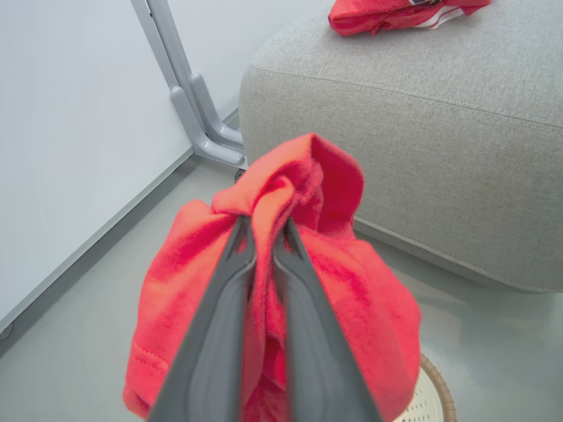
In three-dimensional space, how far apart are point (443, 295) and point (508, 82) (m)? 0.355 m
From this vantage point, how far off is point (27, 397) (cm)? 47.0 cm
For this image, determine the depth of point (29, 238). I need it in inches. 19.0 in
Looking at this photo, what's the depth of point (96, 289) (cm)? 59.6 cm
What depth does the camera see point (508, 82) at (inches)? 12.2 in
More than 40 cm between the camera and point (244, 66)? yes
